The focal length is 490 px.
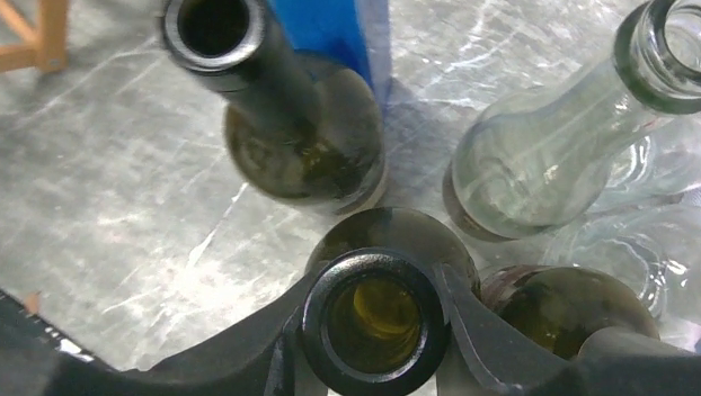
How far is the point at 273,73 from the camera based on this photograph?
14.4cm

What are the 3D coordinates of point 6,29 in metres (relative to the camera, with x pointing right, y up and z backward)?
(-0.303, 0.149, -0.467)

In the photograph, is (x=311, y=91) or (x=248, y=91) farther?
(x=311, y=91)

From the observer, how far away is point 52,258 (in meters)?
0.437

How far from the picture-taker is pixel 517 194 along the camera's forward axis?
0.774 feet

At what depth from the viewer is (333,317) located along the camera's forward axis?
11.1 centimetres

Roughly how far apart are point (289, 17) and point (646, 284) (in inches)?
9.03

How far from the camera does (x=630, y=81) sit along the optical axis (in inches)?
4.73

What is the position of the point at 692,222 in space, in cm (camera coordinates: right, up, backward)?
(19.2, -1.4, -25.5)

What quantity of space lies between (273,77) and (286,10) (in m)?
0.086

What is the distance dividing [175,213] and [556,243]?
0.318 metres

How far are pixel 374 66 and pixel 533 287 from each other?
15.5 centimetres

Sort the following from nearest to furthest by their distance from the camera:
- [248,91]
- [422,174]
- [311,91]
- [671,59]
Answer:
[671,59], [248,91], [311,91], [422,174]

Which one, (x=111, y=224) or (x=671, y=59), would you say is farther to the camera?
(x=111, y=224)

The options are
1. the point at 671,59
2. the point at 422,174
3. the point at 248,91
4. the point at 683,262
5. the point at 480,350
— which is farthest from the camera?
the point at 422,174

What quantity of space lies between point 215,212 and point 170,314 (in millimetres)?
92

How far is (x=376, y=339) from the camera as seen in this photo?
11.5 cm

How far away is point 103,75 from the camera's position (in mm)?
453

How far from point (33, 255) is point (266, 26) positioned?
1.329 ft

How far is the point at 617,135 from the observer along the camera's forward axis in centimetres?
15.1

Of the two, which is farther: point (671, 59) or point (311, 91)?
point (311, 91)

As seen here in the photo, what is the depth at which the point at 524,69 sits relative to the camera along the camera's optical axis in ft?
1.358

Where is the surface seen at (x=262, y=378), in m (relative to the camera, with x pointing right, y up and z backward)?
(-0.013, -0.028, -0.076)
